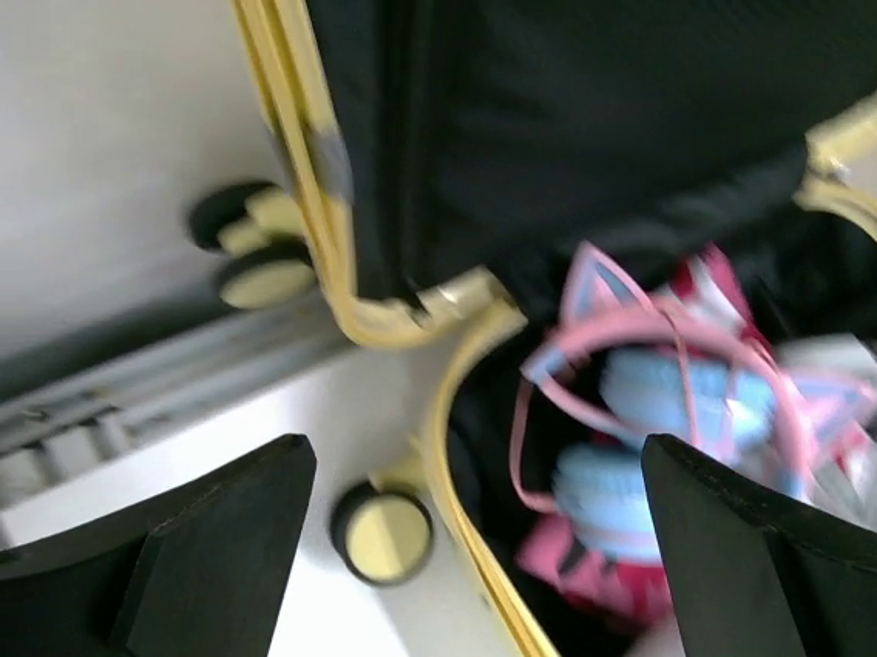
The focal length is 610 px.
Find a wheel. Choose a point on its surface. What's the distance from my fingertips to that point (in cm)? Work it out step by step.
Where the fingertips would meet: pixel (474, 444), depth ≈ 14.9 cm
Wheel: pixel (382, 532), depth ≈ 33.7 cm
Forward = object depth - fingertip depth = 33.7 - 14.9 = 18.8 cm
Right of the fingertips ≈ -5.9 cm
Down from the fingertips ≈ 7.0 cm
Straight-line distance = √(forward² + right² + down²) = √(18.8² + (-5.9)² + 7.0²) = 20.9 cm
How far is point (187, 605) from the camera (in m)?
0.091
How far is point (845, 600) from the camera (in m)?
0.063
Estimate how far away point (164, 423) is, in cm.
36.1
